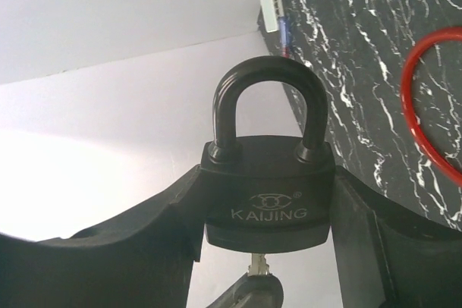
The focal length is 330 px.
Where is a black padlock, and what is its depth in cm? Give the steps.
Position in the image: (268, 173)
Edges: (268, 56), (268, 253)
Apparent span = 253 - 56 = 197 px
True span ~ 7.9 cm
Distance = focal length * true span / apparent span = 330 * 7.9 / 197 = 13.2 cm
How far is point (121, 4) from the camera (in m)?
0.672
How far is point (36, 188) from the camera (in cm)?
72.4
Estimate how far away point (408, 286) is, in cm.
6.2
